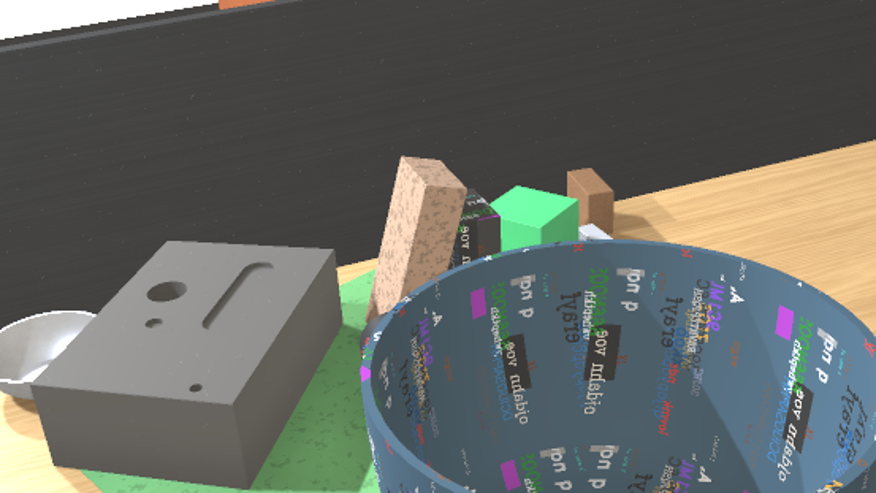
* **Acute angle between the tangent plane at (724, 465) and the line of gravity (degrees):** 15
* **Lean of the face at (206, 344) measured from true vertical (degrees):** 90
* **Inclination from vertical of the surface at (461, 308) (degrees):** 3
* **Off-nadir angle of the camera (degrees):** 63
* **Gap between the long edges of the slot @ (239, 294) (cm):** 2.5
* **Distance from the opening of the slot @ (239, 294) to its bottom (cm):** 0.4
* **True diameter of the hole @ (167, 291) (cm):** 3.1
